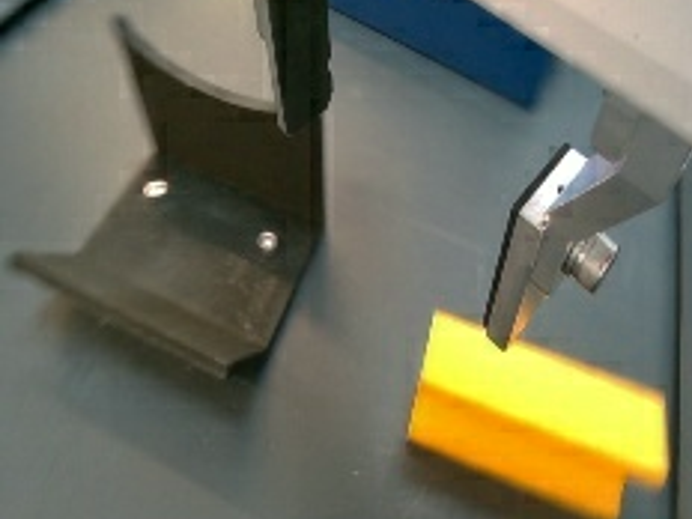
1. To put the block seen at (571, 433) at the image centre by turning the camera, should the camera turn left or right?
Right
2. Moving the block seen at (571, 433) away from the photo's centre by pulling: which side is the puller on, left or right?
Right
